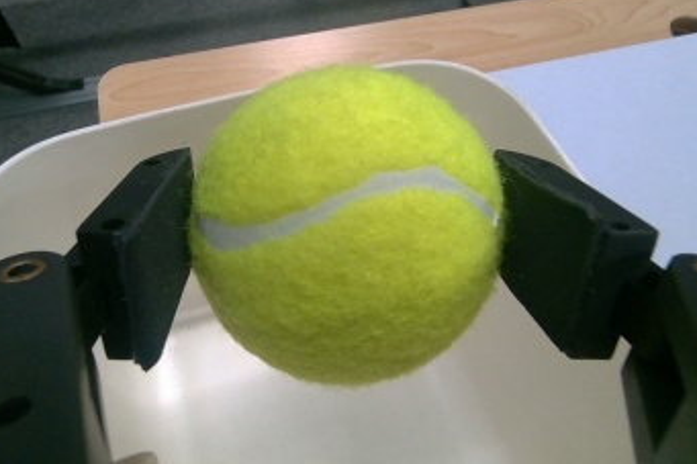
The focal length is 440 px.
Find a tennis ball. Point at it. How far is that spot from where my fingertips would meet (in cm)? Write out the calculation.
Where the fingertips would meet: pixel (331, 199), depth: about 10.8 cm
Tennis ball: pixel (346, 193), depth: about 6.3 cm
Forward = object depth - fingertip depth = 6.3 - 10.8 = -4.5 cm
Right of the fingertips: about 0.0 cm
Down from the fingertips: about 0.1 cm
Distance = sqrt(forward^2 + right^2 + down^2) = sqrt((-4.5)^2 + 0.0^2 + 0.1^2) = 4.5 cm
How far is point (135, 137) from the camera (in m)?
0.149
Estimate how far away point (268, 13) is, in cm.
139.6
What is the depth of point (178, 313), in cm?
25.8
